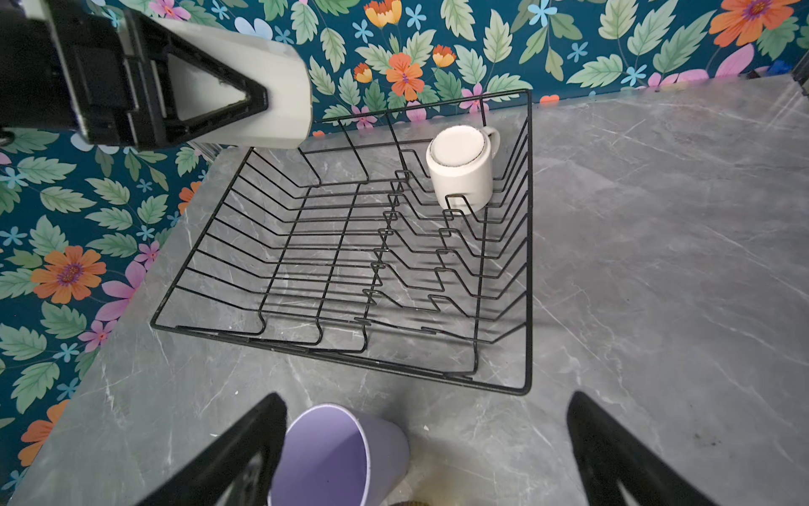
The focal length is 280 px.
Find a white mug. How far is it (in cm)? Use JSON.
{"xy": [462, 150], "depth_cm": 35.0}
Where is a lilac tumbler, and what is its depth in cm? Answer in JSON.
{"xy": [346, 452], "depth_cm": 30.3}
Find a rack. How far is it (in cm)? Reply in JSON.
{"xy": [333, 267], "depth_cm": 46.1}
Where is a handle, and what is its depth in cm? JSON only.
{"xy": [490, 130], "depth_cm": 37.7}
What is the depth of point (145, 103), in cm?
15.4
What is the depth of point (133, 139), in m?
0.16
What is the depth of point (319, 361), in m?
0.40
